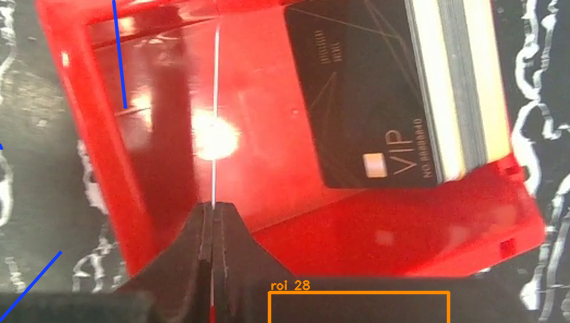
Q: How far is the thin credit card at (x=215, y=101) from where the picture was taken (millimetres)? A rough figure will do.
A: Around 204 mm
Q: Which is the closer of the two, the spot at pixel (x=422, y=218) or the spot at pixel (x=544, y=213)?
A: The spot at pixel (x=422, y=218)
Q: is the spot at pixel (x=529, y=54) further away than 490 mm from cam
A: No
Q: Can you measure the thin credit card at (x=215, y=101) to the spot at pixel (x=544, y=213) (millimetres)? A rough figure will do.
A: Around 207 mm
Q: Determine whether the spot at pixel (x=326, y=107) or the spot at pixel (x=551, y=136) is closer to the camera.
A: The spot at pixel (x=326, y=107)
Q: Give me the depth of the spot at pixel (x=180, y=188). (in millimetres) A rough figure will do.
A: Around 203 mm
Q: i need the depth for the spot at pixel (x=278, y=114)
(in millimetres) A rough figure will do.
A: Around 215 mm
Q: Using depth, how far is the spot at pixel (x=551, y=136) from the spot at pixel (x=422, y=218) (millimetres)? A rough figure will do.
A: Around 141 mm
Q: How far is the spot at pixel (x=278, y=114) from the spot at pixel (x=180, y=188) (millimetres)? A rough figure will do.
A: Around 55 mm
